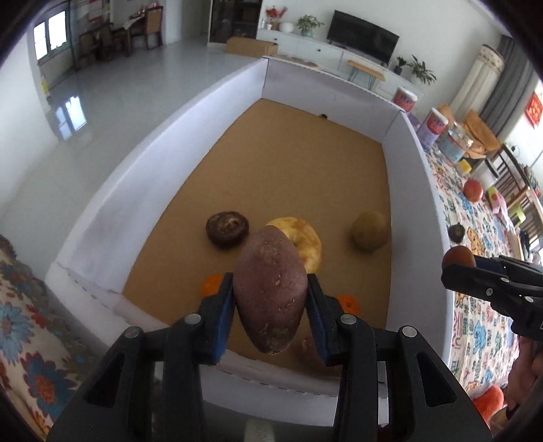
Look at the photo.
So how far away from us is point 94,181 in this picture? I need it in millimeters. 881
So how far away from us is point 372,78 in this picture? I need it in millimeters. 1904
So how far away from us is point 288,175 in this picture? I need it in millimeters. 289
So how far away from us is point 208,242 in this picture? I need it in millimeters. 219
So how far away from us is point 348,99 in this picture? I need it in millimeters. 346
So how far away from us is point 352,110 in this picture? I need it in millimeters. 361
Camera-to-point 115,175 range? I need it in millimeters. 130
